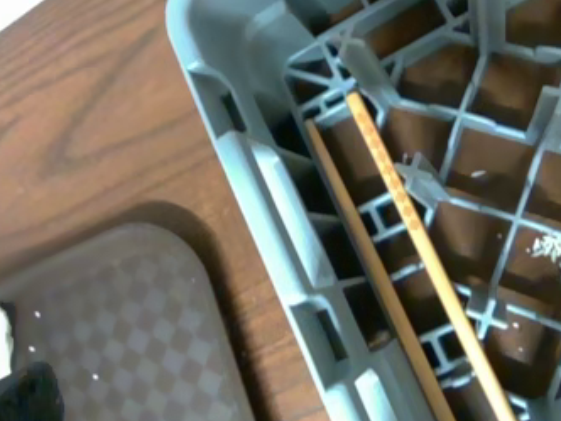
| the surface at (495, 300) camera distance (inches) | 9.4 |
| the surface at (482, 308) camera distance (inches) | 9.2 |
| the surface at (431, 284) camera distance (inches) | 10.0 |
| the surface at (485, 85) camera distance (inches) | 10.2 |
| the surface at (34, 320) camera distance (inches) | 13.7 |
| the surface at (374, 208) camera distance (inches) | 10.2 |
